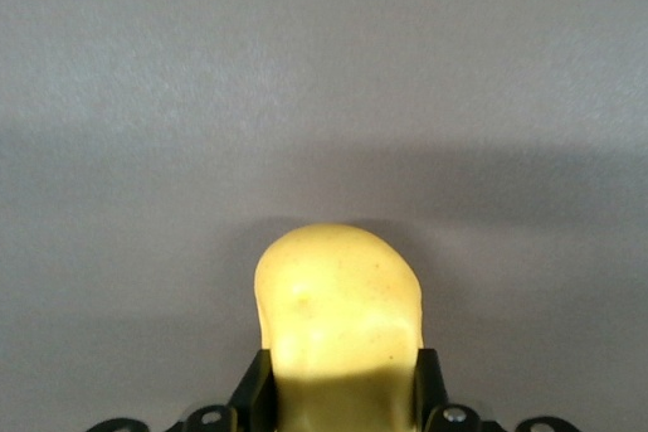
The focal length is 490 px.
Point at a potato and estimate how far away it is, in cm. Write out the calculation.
Position in the image: (339, 295)
Edges: (273, 372), (415, 357)
Size in the image = sqrt((415 - 273)^2 + (372 - 357)^2) = 143 px
True size: about 4.3 cm
Distance from the camera = focal length * true size / size in the image = 490 * 4.3 / 143 = 14.7 cm
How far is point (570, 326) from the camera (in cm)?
18.1
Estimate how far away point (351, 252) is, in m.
0.152
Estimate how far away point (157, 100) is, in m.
0.165
